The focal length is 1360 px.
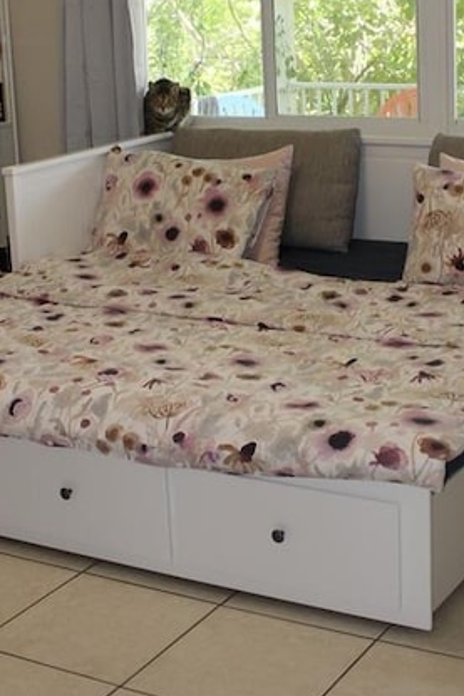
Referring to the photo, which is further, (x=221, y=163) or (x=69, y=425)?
(x=221, y=163)

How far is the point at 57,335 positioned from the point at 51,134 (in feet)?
6.15

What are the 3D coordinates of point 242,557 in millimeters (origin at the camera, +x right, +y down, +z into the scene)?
(23, 456, 3000)

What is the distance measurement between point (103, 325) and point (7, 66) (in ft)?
6.40

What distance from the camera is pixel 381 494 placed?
2.77 metres

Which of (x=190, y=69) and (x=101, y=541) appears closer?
(x=101, y=541)

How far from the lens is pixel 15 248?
13.9 feet

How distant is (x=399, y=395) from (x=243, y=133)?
1.90m

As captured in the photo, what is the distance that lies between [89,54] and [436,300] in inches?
73.9

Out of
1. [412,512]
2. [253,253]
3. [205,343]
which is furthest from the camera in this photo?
[253,253]

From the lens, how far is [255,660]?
9.04 ft

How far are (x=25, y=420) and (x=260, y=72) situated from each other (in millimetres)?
2079

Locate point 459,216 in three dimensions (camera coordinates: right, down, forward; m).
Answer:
(0.65, -0.38, 3.87)

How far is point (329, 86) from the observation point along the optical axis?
15.5ft

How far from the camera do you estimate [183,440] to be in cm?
297

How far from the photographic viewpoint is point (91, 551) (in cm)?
323

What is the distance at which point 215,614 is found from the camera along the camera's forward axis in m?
2.96

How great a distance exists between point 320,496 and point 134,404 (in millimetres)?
499

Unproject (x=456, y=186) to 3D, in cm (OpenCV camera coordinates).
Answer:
(65, -47, 392)

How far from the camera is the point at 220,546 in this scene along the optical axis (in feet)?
9.92

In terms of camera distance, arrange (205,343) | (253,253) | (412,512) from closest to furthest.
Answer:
(412,512) → (205,343) → (253,253)

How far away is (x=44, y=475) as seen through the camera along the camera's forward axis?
3254mm
